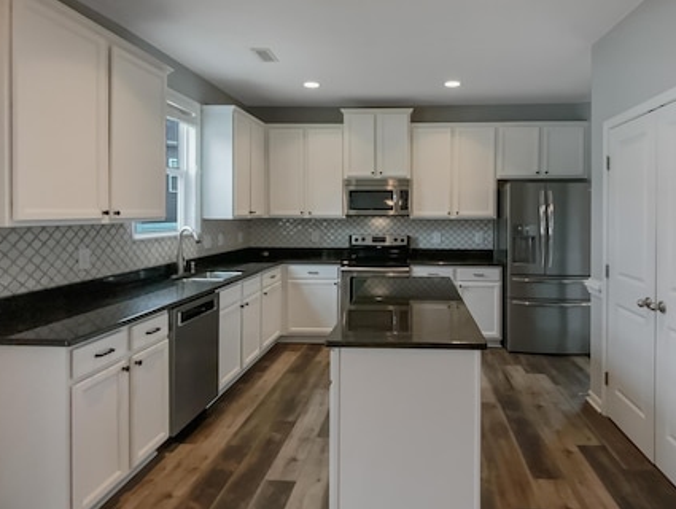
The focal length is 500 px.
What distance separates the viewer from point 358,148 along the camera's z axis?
5.46 metres

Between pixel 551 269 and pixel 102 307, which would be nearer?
pixel 102 307

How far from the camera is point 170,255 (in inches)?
169

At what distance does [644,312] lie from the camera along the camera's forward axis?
8.95 feet

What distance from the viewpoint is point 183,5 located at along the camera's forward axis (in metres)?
3.08

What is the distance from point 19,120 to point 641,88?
125 inches

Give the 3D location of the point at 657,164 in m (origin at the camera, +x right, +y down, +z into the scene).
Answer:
(1.76, -0.49, 2.57)

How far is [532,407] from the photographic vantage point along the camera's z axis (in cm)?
355

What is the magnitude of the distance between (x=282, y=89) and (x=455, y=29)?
2256 mm

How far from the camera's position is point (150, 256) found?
3.97 m

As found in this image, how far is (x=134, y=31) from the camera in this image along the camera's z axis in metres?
3.59

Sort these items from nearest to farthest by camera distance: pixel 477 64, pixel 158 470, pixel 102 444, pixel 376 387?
pixel 376 387
pixel 102 444
pixel 158 470
pixel 477 64

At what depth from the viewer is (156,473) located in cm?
290

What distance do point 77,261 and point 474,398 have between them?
2458mm

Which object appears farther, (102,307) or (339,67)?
(339,67)

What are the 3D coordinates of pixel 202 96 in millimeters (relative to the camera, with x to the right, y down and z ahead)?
(-1227, -1474, 4809)

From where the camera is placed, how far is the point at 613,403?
3184 millimetres

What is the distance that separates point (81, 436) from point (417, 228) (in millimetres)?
4154

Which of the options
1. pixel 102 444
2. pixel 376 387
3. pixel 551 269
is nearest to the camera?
pixel 376 387

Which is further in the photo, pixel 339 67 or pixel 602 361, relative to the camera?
pixel 339 67

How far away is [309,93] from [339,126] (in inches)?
21.0

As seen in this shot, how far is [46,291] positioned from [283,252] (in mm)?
3261

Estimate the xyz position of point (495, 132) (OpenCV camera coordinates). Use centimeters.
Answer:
(174, -134, 531)
